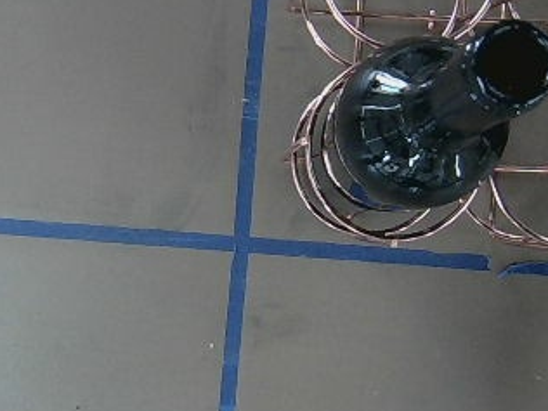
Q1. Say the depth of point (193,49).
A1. About 19.3 in.

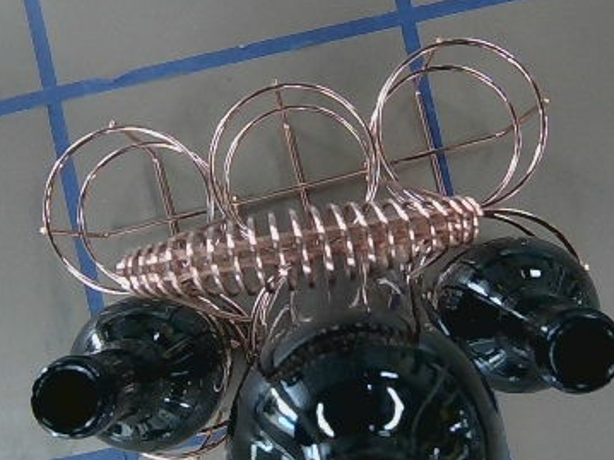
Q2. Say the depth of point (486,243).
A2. About 14.3 in.

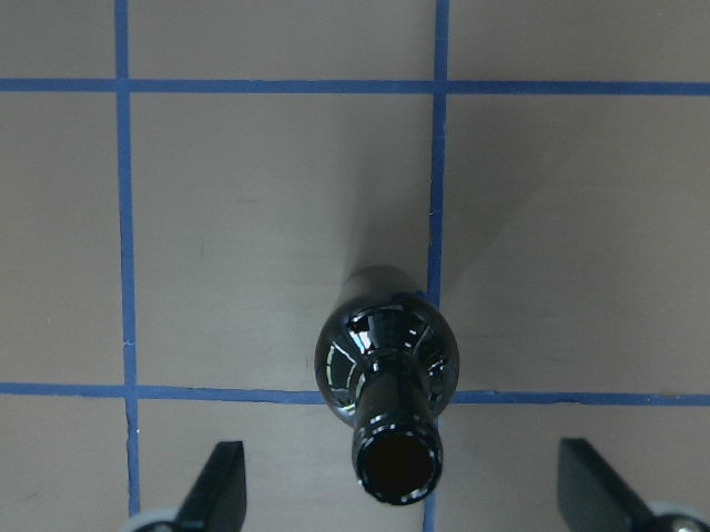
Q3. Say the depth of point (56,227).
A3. About 15.8 in.

